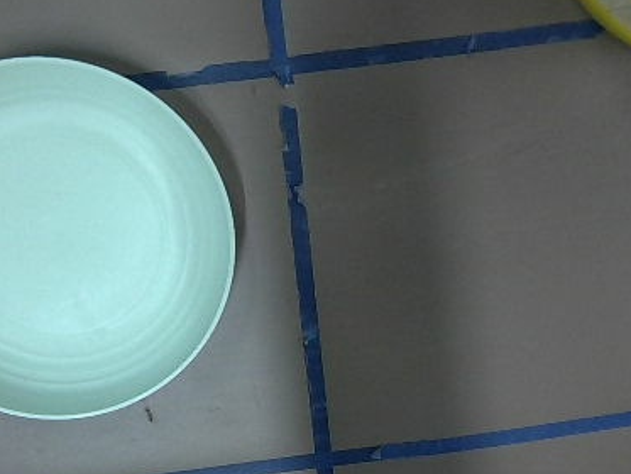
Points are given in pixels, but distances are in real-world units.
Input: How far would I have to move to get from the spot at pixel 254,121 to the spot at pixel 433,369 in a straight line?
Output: 0.185m
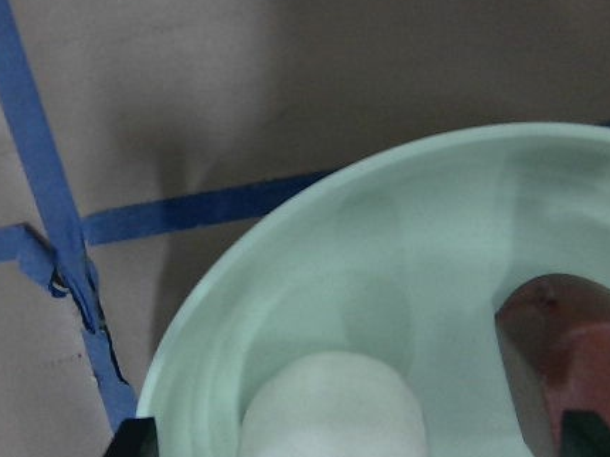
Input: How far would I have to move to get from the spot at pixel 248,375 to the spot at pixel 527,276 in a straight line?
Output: 0.086m
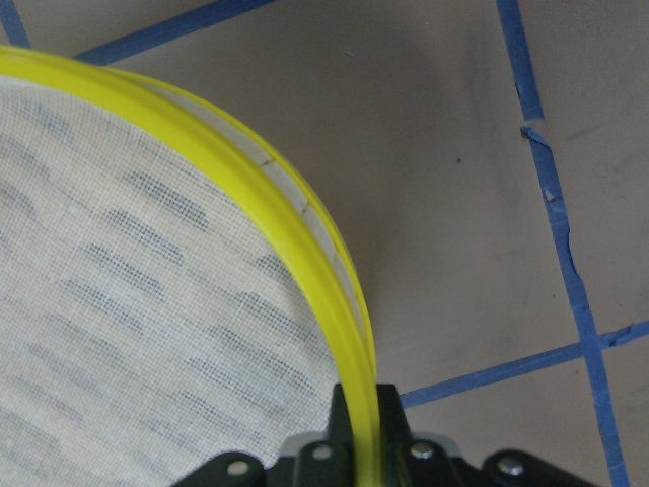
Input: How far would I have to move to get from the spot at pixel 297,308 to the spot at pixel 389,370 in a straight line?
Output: 0.147m
